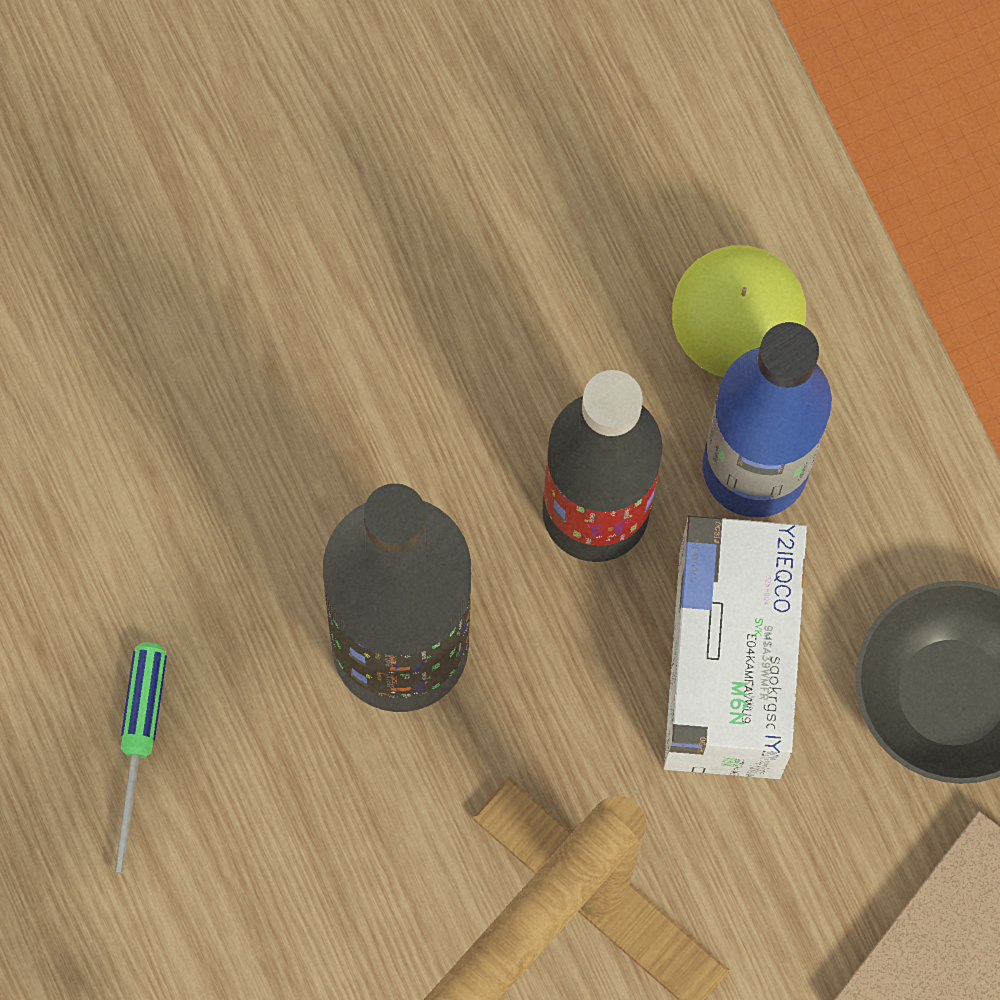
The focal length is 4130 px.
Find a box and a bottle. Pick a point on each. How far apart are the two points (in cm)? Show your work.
Box: pixel (735, 647), depth ≈ 220.9 cm
Bottle: pixel (768, 424), depth ≈ 215.4 cm
Difference in the image plane ≈ 11.9 cm
Depth difference = 220.9 − 215.4 = 5.5 cm
Total distance = √(difference in the image plane² + depth difference²) = √(11.9² + 5.5²) = 13.1 cm
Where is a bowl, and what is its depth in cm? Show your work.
Position in the image: (936, 681)
Opposite edges: (927, 585), (927, 777)
Apparent span = 777 − 585 = 192 px
Actual span ≈ 10.6 cm
Distance from the camera = focal length × actual span / apparent span = 4130 × 10.6 / 192 = 228.0 cm
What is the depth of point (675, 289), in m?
2.342
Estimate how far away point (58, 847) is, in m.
2.258
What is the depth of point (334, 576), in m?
2.094
